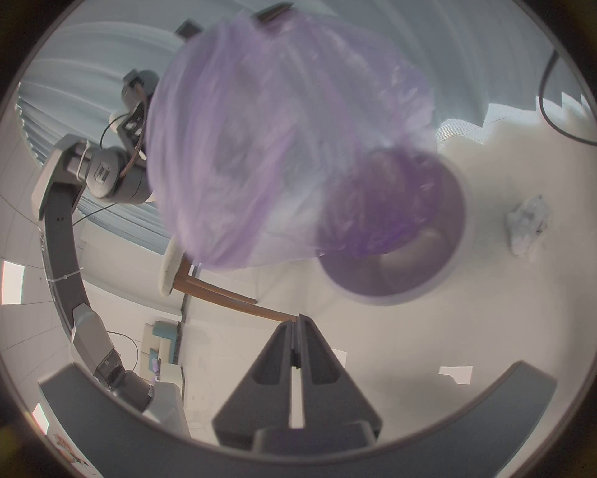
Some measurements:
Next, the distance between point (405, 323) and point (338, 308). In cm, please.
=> 19.7
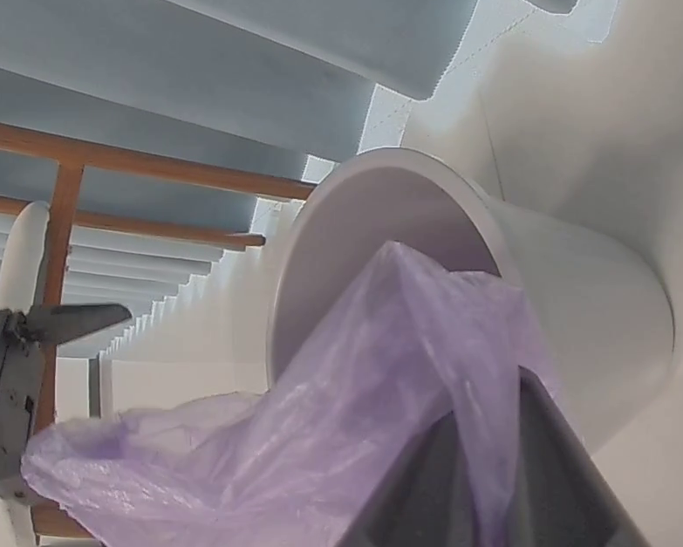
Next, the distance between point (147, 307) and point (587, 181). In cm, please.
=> 158.7
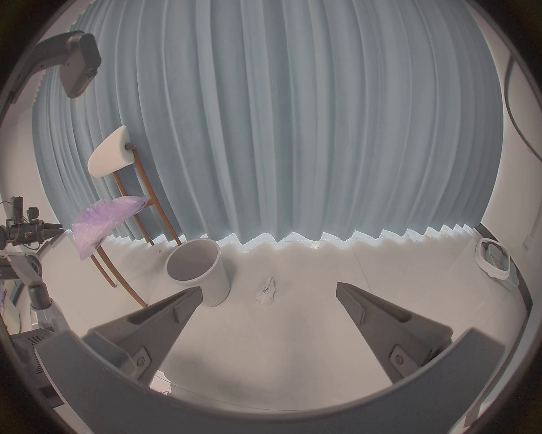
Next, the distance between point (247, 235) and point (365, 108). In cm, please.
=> 87.8
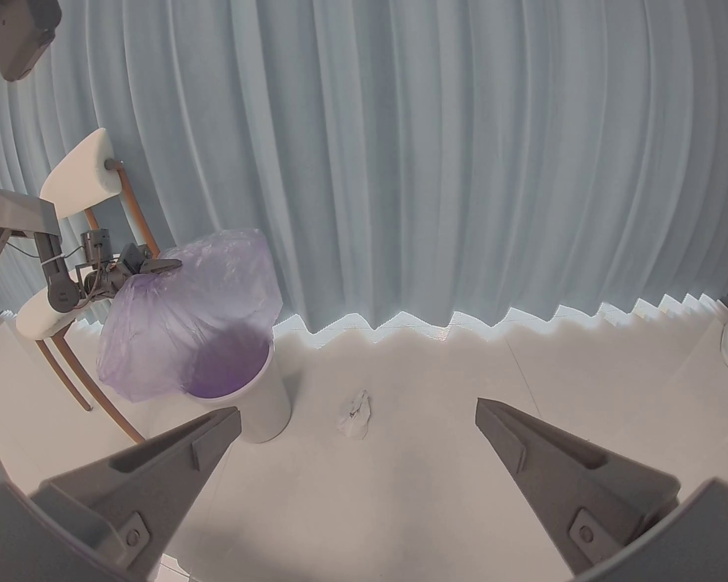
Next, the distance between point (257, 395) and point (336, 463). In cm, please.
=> 24.6
